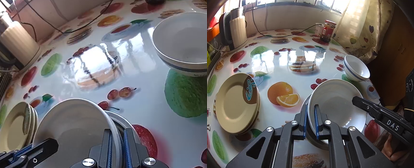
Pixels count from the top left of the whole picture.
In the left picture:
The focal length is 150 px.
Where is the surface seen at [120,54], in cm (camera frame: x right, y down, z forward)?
(3.2, -5.8, 28.9)

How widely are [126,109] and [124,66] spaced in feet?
0.29

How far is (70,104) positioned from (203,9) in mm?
350

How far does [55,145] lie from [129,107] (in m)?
0.11

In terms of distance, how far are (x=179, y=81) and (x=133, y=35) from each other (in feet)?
0.55

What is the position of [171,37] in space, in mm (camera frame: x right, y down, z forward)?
(97, -70, 190)

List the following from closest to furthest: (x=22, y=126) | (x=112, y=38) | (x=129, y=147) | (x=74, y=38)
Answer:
(x=129, y=147) → (x=22, y=126) → (x=112, y=38) → (x=74, y=38)

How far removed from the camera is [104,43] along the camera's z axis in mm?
345

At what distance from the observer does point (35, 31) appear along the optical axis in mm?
661

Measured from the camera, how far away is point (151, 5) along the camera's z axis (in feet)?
1.23

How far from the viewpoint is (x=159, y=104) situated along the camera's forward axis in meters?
0.18

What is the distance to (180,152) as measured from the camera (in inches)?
5.27

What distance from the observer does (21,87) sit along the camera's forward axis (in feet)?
1.48

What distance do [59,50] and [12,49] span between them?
0.20 metres

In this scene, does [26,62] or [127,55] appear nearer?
[127,55]

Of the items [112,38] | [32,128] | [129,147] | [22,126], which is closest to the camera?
[129,147]

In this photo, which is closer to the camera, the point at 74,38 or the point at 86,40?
the point at 86,40

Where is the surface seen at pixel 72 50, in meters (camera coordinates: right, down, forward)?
(-0.090, -0.094, 0.406)

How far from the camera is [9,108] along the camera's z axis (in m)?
0.42

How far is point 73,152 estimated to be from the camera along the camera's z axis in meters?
0.15

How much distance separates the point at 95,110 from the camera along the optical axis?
140 mm

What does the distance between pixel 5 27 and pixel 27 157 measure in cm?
50.6
